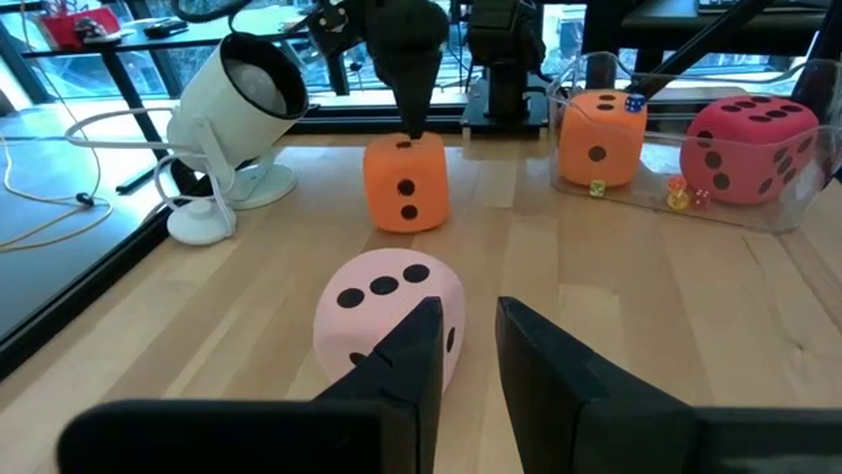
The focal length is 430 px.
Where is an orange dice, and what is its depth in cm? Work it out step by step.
Pixel: (404, 163)
Endpoints: (402, 135), (410, 232)
Apparent size = √((410 - 402)² + (232 - 135)²) = 97 px
True size ≈ 10.1 cm
Distance from the camera = focal length · true size / apparent size = 430 · 10.1 / 97 = 44.8 cm
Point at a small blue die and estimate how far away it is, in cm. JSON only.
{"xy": [636, 100], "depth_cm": 42.9}
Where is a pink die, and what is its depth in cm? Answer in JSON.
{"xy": [382, 283], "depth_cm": 26.7}
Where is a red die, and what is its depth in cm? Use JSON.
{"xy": [743, 166], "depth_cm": 38.3}
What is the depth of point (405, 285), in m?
0.265
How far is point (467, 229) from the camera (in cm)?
44.8
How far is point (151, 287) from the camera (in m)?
0.428
